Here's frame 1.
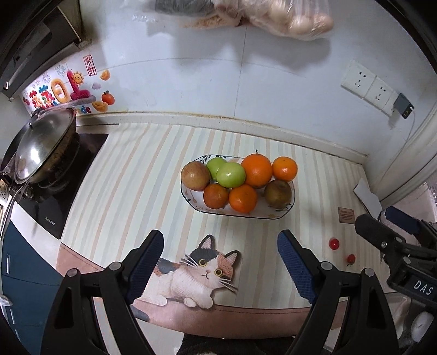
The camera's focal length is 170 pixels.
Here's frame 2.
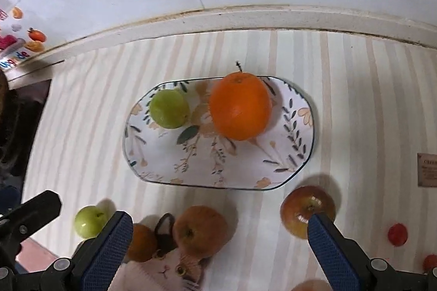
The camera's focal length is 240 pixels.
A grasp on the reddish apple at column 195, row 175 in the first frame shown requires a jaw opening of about 6 cm.
